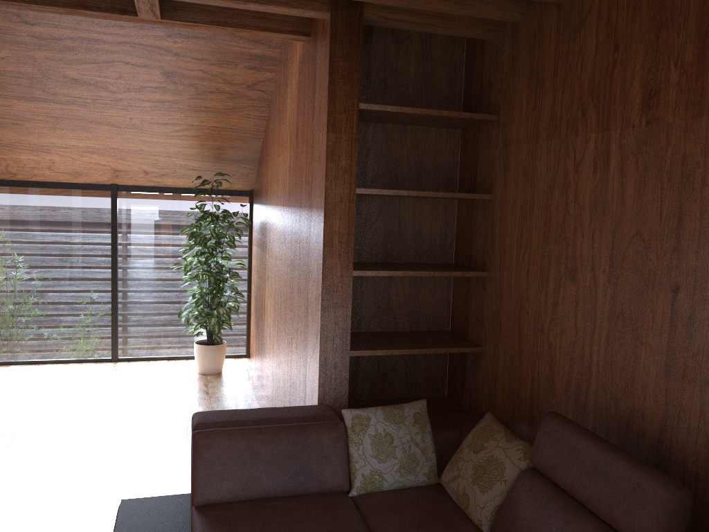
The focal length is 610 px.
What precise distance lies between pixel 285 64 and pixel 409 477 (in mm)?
2615

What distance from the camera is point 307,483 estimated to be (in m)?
2.43

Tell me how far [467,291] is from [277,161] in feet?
5.52

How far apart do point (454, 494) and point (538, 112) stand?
5.28 feet

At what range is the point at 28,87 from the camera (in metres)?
4.13

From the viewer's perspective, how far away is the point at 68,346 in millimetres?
5331

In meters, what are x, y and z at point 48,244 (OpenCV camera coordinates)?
(-2.67, -0.21, 5.20)

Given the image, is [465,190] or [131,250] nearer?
[465,190]

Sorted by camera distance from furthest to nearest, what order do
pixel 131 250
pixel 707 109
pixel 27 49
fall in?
pixel 131 250 > pixel 27 49 > pixel 707 109

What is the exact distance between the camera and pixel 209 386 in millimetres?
4834

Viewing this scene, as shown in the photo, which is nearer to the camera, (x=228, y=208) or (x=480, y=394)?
(x=480, y=394)

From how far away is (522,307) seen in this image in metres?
2.73

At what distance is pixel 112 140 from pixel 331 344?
2933 millimetres

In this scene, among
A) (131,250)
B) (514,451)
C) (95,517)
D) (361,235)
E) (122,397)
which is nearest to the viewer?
(514,451)

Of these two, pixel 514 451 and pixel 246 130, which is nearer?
pixel 514 451

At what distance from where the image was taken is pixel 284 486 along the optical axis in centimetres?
240

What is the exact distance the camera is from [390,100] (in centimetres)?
322

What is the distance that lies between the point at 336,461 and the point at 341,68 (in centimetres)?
168

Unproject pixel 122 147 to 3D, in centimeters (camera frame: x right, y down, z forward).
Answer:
(-190, -96, 482)

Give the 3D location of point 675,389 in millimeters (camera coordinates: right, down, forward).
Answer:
(950, 367, 1876)

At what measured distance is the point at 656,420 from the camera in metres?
1.95

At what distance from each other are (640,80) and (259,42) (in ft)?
8.74

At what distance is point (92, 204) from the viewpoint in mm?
5261
